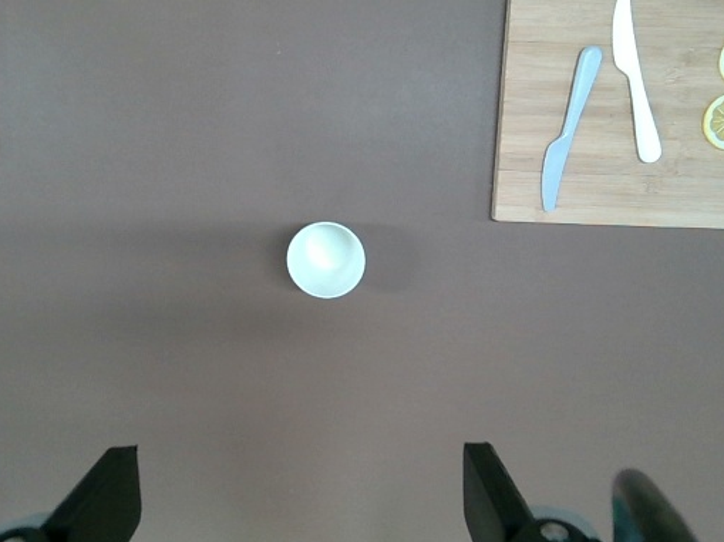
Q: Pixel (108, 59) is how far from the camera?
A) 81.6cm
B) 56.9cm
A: B)
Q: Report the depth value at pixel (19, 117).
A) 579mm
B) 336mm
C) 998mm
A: A)
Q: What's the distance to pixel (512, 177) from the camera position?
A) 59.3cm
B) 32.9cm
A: A)
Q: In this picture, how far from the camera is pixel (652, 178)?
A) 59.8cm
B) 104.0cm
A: A)
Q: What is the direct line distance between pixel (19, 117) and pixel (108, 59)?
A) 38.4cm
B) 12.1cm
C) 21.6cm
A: B)
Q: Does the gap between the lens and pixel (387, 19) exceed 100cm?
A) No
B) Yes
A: A)
